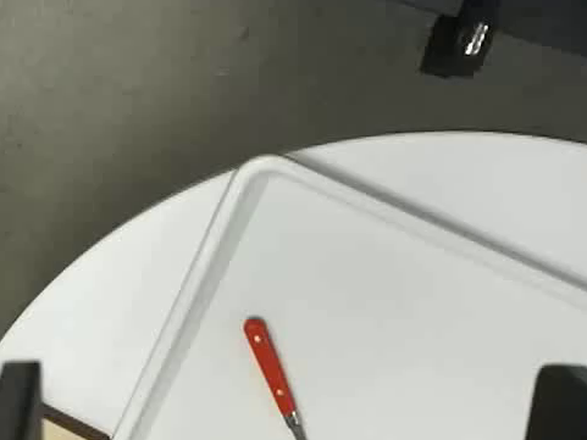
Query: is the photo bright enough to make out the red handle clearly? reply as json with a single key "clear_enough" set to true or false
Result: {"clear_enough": true}
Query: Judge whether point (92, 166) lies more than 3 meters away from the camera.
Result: no
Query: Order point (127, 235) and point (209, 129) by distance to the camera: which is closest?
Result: point (127, 235)
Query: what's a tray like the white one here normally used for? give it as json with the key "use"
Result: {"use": "holding or carrying things"}
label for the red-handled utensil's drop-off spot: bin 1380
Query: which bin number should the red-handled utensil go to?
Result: bin 1380
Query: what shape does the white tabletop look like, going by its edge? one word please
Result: round
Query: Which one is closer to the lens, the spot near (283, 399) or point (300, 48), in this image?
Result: the spot near (283, 399)
